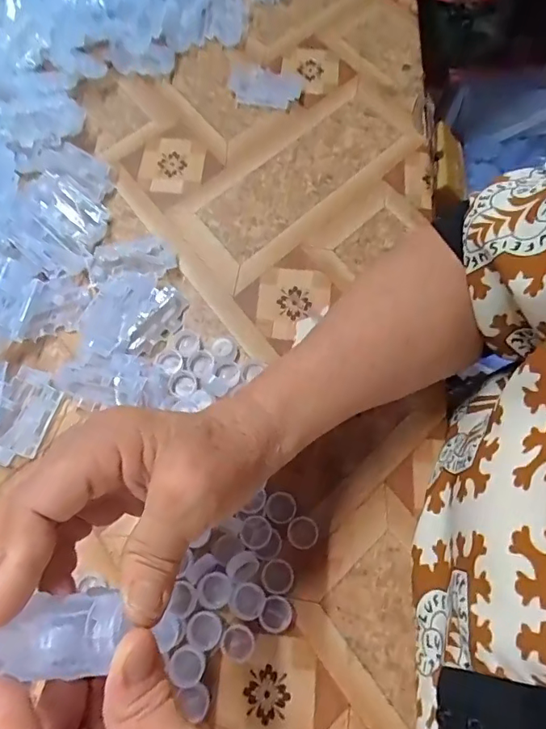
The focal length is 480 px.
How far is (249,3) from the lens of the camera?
1.748ft

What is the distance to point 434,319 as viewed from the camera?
299 mm

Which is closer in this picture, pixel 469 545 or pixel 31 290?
pixel 469 545

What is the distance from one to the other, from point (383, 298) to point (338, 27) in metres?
0.39

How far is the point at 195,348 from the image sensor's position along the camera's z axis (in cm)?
36.6

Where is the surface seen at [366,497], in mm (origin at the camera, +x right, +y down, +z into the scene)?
(64, 91, 330)

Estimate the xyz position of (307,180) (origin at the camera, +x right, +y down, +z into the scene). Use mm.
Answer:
(31, -164, 431)

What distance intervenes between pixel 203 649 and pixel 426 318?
0.24 m

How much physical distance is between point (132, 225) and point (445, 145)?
31.7 centimetres

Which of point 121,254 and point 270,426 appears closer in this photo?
point 270,426

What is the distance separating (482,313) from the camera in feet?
0.99

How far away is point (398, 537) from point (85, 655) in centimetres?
20.6

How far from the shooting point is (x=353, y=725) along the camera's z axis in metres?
0.28

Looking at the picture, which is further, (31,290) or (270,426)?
(31,290)

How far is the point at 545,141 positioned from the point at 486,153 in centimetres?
10.8

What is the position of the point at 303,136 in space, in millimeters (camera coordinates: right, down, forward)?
(28, -212, 450)

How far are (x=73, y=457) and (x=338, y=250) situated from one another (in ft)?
0.92

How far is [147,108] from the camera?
477 millimetres

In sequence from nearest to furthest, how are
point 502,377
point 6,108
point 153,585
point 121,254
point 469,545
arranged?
1. point 153,585
2. point 469,545
3. point 502,377
4. point 121,254
5. point 6,108

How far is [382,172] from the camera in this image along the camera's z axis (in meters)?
0.43

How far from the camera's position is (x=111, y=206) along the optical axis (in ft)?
1.38

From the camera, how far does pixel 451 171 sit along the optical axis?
48.0cm

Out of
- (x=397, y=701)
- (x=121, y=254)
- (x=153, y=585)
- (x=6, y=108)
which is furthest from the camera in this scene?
(x=6, y=108)
